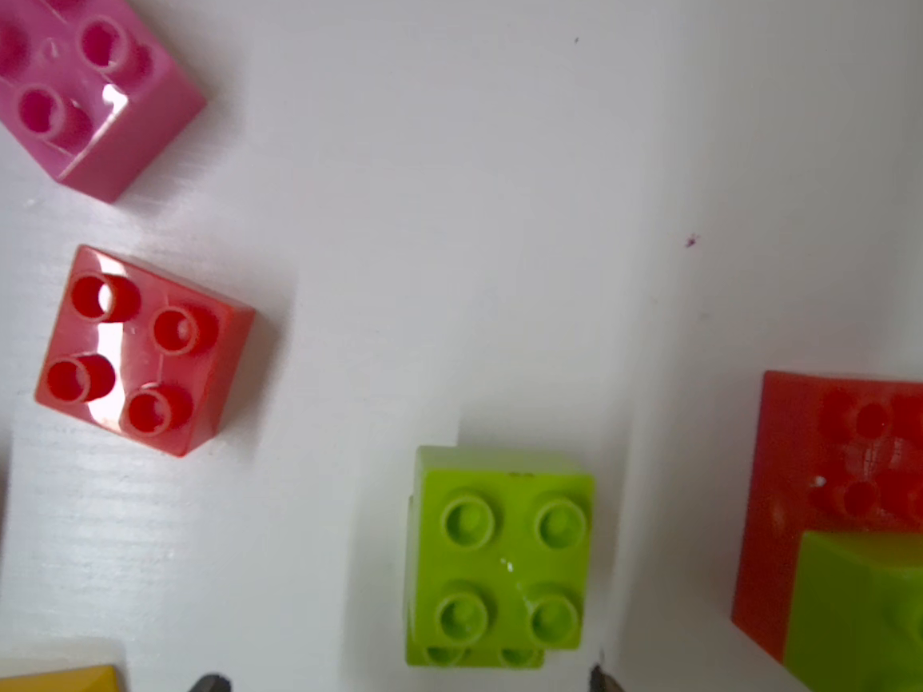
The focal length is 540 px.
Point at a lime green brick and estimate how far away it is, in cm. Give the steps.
Pixel: (501, 553)
Edges: (407, 555), (588, 565)
Apparent size = √((588 - 407)² + (565 - 555)²) = 181 px
True size ≈ 3.6 cm
Distance from the camera = focal length × true size / apparent size = 540 × 3.6 / 181 = 10.7 cm
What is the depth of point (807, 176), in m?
0.127
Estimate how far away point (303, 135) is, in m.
0.118
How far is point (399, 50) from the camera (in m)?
0.117
